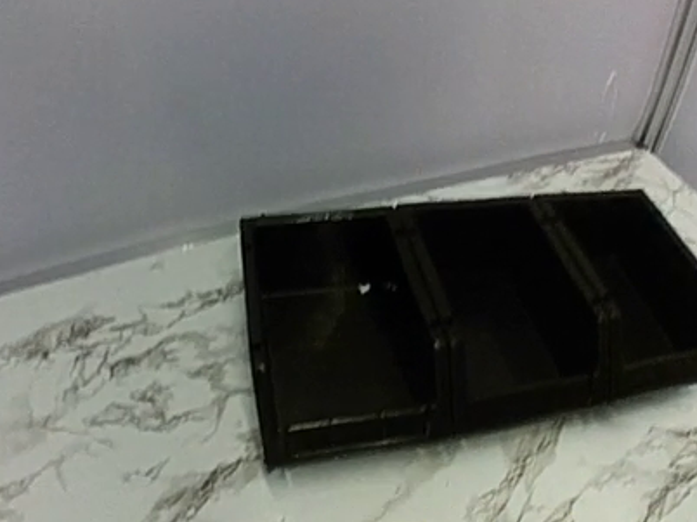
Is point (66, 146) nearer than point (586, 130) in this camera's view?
Yes

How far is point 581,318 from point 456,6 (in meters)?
0.309

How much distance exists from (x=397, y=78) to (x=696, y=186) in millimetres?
457

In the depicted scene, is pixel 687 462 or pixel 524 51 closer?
pixel 687 462

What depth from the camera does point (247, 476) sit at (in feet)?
1.201

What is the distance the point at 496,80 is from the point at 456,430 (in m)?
0.384

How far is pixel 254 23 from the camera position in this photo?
448mm

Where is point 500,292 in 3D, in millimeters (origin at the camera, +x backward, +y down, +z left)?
(-494, 27, -131)

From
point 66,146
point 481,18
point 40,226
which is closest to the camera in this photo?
point 66,146

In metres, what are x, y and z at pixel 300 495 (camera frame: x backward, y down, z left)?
(-0.358, 0.151, 0.031)

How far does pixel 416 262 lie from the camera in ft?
1.332

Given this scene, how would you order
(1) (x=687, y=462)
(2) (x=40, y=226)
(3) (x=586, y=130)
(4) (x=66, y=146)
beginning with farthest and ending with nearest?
(3) (x=586, y=130) > (2) (x=40, y=226) > (4) (x=66, y=146) > (1) (x=687, y=462)

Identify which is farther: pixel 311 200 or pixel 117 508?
pixel 311 200

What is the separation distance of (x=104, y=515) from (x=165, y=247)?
262mm

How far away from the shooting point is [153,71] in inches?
17.32

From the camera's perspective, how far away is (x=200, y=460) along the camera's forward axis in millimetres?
373

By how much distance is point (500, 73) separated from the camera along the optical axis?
58.2cm

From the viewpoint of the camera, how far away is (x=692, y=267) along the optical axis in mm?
424

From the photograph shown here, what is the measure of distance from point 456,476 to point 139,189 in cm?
36.0

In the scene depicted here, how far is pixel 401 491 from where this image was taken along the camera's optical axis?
36.3cm

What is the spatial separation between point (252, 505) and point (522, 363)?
0.231 metres

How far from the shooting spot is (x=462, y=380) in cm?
35.9

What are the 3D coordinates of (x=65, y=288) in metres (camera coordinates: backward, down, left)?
(-0.479, 0.024, 0.252)
